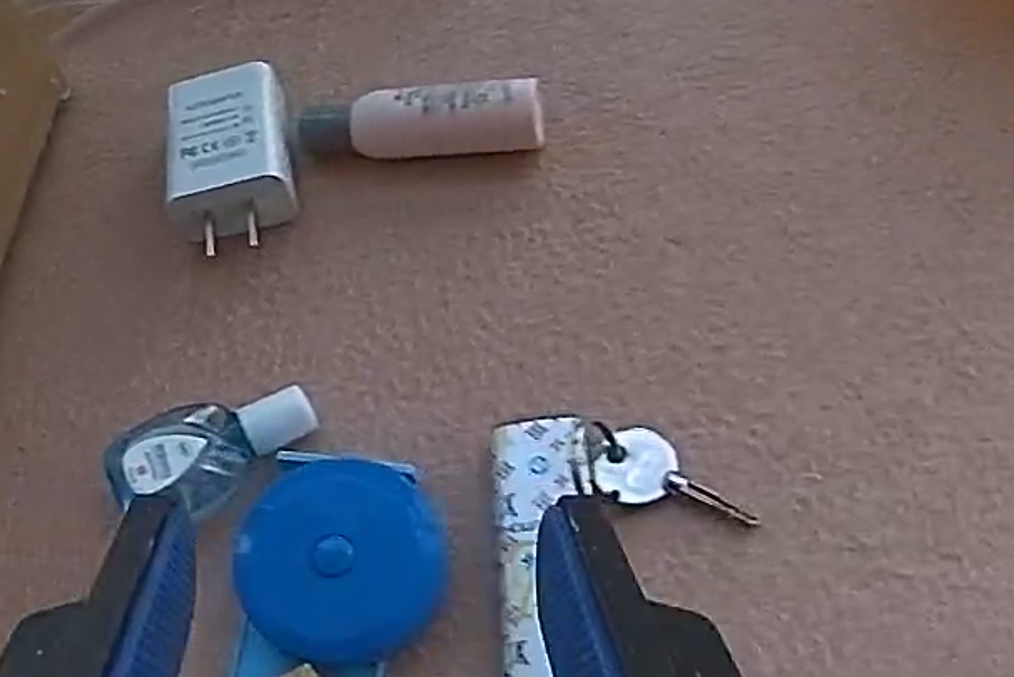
<question>With the gripper fingers opening to 8 centimeters, is the white charger narrow enough to fit between them? (Y/N)</question>
<answer>Y.</answer>
<question>hey, quick one: which side does the white charger need to scoot toward to be centred horizontally in the picture?</question>
<answer>Right.</answer>
<question>In the wrist camera image, does the small pink tube need to be moved right or left to be at the white charger?</question>
<answer>Left.</answer>
